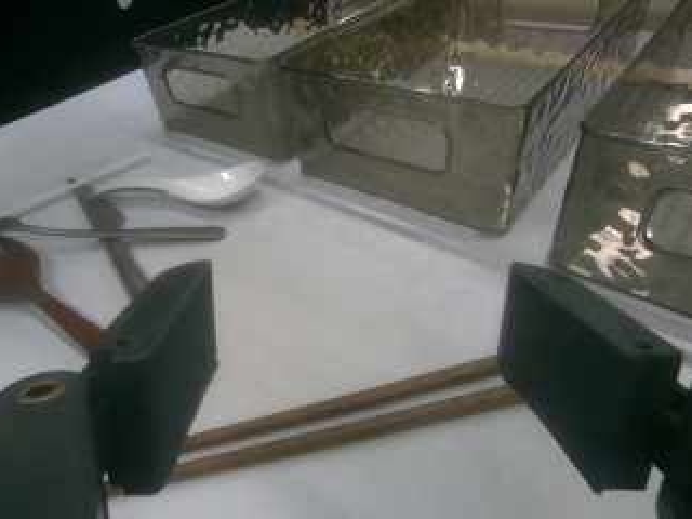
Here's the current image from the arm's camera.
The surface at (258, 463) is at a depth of 0.182 m.
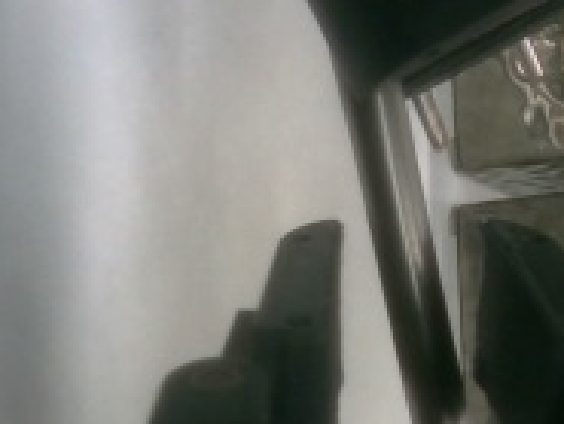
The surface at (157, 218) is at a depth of 0.147 m.
